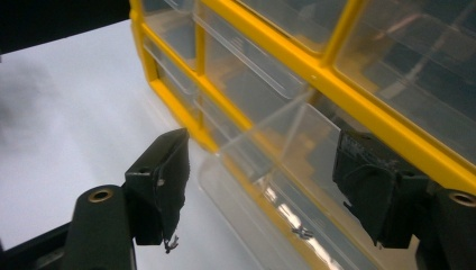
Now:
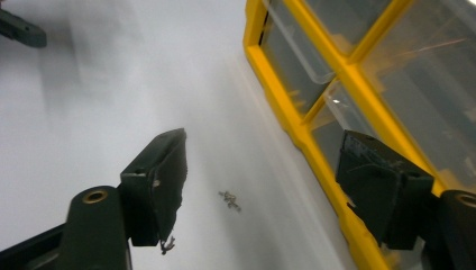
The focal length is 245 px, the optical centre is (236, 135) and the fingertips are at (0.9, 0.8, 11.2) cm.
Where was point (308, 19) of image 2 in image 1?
[169, 52]
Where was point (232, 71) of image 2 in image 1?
[143, 104]
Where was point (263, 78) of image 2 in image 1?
[166, 103]
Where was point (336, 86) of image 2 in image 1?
[199, 92]
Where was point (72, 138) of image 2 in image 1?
[4, 189]
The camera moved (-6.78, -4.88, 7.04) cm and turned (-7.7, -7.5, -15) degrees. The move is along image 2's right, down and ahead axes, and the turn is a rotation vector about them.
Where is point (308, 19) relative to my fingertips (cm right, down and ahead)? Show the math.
Match in image 1: (169, 52)
Lens distortion: small
Without the rotation = (169, 52) rotated by (7.7, 7.5, 15) degrees = (228, 5)
Disparity in x = 228 - 308 = -80 px
Pixels from centre = 228 - 236 = -8 px
Depth = (focal length * move right - pixels from centre * move ahead) / disparity = (245 * (-6.78) - (-8) * 7.04) / (-80) = (-1661.1 - (-56.32)) / (-80) = -1604.78 / (-80) = 20.1 cm
Right of the camera = (x - centre x) * depth / focal length = (308 - 236) * 20.1 / 245 = 5.9 cm
Down from the camera = (y - centre y) * depth / focal length = (19 - 135) * 20.1 / 245 = -9.5 cm
From the fingertips = (right, down, depth) - fingertips = (5.9, -9.5, 20.1) - (0.9, 0.8, 11.2) = (5.0, -10.3, 8.9) cm
Would closing now pinch that exact spot? no
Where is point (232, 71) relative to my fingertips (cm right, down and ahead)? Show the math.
Match in image 1: (143, 104)
Lens distortion: small
Without the rotation = (143, 104) rotated by (7.7, 7.5, 15) degrees = (191, 53)
Disparity in x = 191 - 232 = -41 px
Pixels from centre = 191 - 236 = -45 px
Depth = (focal length * move right - pixels from centre * move ahead) / disparity = (245 * (-6.78) - (-45) * 7.04) / (-41) = (-1661.1 - (-316.8)) / (-41) = -1344.3 / (-41) = 32.8 cm
Right of the camera = (x - centre x) * depth / focal length = (232 - 236) * 32.8 / 245 = -0.5 cm
Down from the camera = (y - centre y) * depth / focal length = (71 - 135) * 32.8 / 245 = -8.6 cm
From the fingertips = (right, down, depth) - fingertips = (-0.5, -8.6, 32.8) - (0.9, 0.8, 11.2) = (-1.4, -9.4, 21.6) cm
Would closing now pinch that exact spot? no
